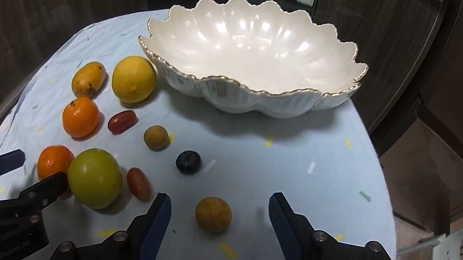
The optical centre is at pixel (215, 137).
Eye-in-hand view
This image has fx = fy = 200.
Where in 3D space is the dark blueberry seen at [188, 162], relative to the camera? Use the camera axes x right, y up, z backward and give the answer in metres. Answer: (-0.026, -0.016, -0.166)
